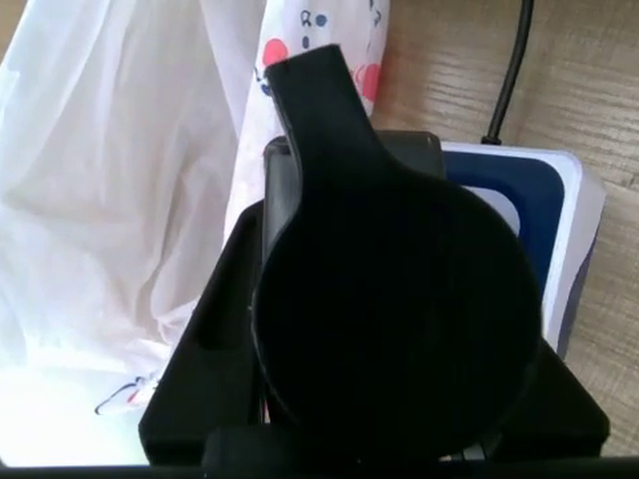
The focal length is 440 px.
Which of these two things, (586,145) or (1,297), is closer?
(586,145)

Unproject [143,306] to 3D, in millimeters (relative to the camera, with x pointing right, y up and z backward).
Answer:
(-126, -48, -303)

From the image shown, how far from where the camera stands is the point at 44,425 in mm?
1544

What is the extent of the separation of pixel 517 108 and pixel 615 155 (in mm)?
43

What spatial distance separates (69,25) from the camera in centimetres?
23.4

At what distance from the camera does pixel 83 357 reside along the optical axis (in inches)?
9.57

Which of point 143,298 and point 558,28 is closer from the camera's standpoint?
point 558,28

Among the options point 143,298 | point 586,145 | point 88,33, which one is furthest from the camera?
point 143,298

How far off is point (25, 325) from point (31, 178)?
0.088 meters

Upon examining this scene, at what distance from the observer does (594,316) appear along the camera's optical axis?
17.7cm

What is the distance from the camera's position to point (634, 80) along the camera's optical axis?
17.4 cm

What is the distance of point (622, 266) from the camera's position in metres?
0.173

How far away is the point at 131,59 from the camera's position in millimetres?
269

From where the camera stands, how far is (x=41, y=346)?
0.242 m

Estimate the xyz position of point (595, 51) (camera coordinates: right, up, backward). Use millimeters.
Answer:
(113, 77, -181)

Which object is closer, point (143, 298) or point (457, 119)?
point (457, 119)

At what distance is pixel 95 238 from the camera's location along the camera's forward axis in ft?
0.947

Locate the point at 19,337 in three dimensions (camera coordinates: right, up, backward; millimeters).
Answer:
(-174, -57, -241)

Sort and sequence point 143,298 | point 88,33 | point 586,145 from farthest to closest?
1. point 143,298
2. point 88,33
3. point 586,145

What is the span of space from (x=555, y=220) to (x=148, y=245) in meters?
0.247

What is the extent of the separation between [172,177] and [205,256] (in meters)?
0.060

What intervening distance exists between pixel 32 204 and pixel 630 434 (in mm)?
323

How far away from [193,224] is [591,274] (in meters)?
0.212
